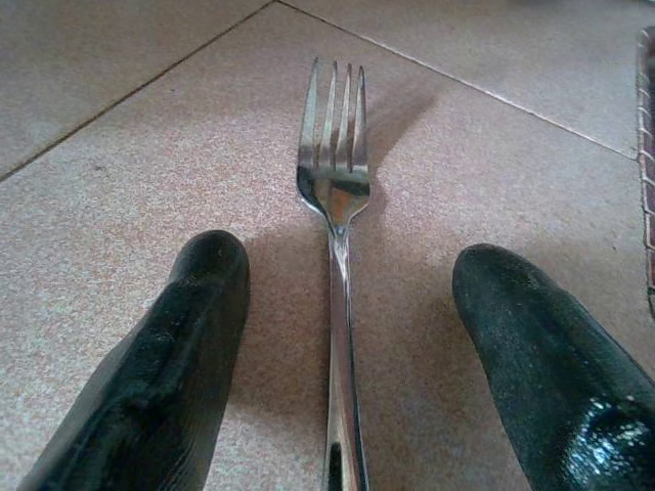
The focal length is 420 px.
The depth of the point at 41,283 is 10cm.
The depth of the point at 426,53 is 19cm.
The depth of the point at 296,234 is 12cm.
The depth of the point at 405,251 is 13cm.
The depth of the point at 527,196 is 15cm.
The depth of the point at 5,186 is 12cm.
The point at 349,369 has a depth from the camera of 10cm.
